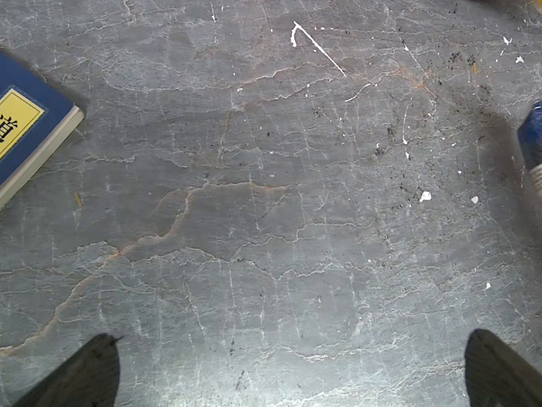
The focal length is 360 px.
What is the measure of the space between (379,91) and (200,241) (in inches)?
8.13

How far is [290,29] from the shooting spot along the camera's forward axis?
0.32 metres

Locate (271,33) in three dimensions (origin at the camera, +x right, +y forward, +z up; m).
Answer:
(0.000, 0.314, 0.148)

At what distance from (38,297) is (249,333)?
14.6 centimetres

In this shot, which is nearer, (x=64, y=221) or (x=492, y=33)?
(x=64, y=221)

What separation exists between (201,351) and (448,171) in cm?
25.6

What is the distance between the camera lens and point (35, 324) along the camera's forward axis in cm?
25.8

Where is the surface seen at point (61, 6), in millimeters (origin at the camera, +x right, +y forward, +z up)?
(-173, 288, 153)

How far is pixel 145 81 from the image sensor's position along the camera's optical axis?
290 mm

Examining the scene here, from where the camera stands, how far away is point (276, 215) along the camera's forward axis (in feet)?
0.96

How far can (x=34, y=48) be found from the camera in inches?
11.07

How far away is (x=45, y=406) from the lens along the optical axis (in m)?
0.08

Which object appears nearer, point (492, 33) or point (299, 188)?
point (299, 188)

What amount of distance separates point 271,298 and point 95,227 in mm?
138

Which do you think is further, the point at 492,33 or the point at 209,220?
the point at 492,33

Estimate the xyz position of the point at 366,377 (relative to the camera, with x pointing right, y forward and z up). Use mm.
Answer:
(74, 287, -123)

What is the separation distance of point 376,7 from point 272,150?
18.4 cm

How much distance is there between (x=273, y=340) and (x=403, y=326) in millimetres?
108

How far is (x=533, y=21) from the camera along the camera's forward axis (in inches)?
14.63

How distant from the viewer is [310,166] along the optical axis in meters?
0.30

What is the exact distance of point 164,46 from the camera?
29.6 cm

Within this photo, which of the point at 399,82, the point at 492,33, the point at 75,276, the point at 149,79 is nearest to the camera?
the point at 75,276

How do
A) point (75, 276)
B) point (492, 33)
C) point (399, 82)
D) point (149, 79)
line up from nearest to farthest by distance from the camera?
point (75, 276) < point (149, 79) < point (399, 82) < point (492, 33)
